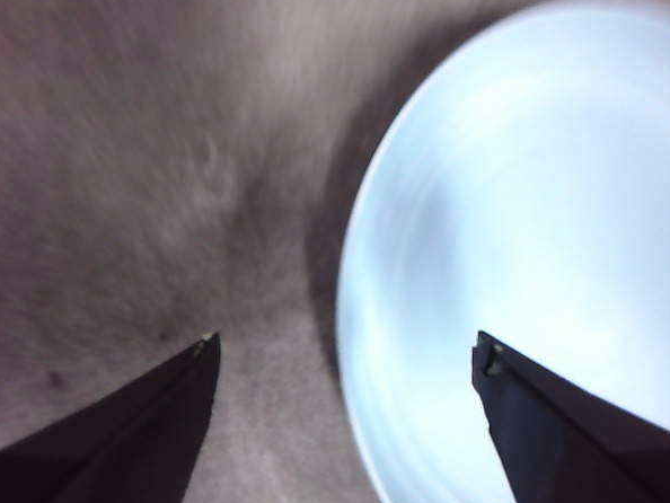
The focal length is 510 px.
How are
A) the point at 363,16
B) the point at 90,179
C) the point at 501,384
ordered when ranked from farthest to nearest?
1. the point at 363,16
2. the point at 90,179
3. the point at 501,384

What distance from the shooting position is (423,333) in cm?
15.6

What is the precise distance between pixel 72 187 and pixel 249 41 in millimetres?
64

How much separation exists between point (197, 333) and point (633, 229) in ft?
0.49

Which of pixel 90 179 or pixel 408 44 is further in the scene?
pixel 408 44

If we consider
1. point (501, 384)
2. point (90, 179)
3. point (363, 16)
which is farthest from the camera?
point (363, 16)

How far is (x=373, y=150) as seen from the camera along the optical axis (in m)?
0.16

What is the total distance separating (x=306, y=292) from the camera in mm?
153

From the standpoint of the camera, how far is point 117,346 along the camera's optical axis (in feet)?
0.46

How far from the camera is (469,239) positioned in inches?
6.36

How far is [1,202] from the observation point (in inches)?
5.27

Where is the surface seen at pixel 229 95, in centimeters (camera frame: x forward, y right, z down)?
(14.9, -3.0, -4.5)

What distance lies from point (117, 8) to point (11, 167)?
5.2 cm

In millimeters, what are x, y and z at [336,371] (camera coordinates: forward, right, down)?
(155, 1, 36)

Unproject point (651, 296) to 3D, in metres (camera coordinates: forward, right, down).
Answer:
(0.180, 0.112, 0.016)

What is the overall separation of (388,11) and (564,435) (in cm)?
13.2

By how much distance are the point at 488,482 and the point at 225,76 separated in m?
0.14

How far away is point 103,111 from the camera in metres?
0.14

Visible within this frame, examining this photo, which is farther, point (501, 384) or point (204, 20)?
point (204, 20)

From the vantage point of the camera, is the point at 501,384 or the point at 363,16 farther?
the point at 363,16

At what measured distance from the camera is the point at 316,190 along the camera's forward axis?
0.506ft

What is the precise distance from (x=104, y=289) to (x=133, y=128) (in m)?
0.04

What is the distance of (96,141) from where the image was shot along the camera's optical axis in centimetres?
14.0
